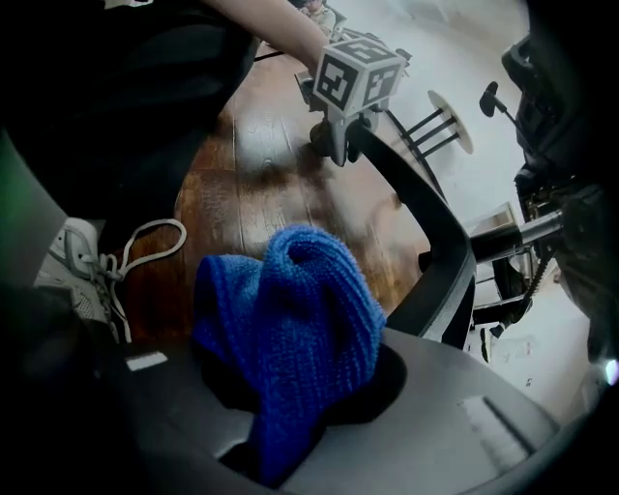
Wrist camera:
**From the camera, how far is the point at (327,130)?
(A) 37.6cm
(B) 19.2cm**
(B)

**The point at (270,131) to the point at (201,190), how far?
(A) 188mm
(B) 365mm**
(A)

